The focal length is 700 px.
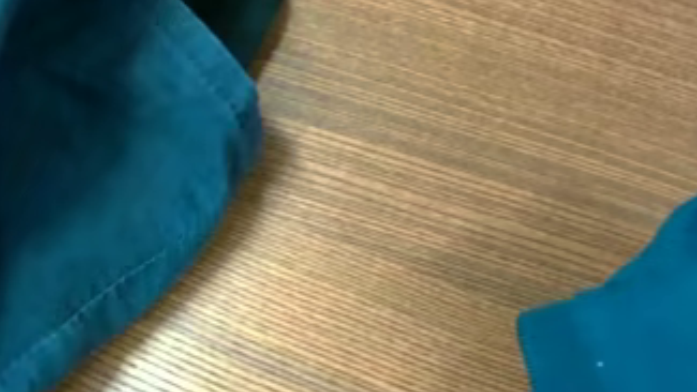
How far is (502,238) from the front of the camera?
248 millimetres

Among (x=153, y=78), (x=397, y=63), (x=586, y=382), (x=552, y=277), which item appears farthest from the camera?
(x=397, y=63)

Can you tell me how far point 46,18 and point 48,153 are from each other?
4.0cm

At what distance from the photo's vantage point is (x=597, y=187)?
10.18 inches

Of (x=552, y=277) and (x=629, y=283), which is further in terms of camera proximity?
(x=552, y=277)

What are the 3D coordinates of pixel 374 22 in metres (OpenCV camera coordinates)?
(0.010, -0.067, 0.276)

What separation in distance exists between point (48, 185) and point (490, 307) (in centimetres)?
14.8

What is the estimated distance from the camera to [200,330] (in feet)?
0.750

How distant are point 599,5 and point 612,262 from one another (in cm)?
10.8

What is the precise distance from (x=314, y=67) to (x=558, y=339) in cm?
13.4

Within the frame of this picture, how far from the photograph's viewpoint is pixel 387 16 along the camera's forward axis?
10.93 inches

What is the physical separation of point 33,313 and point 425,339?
123mm

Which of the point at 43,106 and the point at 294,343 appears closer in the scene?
the point at 43,106

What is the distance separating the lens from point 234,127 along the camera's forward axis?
220 mm

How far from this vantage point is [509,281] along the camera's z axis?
0.243 m

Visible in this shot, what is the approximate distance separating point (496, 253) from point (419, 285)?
30mm

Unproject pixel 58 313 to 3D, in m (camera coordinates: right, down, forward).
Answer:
(-0.084, 0.034, 0.198)

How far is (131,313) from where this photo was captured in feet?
0.696

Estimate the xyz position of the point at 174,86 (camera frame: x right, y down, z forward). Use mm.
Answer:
(-54, -34, 218)

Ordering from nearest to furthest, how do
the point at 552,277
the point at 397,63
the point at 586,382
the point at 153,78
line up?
1. the point at 586,382
2. the point at 153,78
3. the point at 552,277
4. the point at 397,63

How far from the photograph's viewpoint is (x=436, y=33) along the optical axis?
0.907 ft

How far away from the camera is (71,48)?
0.694 feet

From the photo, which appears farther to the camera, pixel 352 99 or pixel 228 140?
pixel 352 99
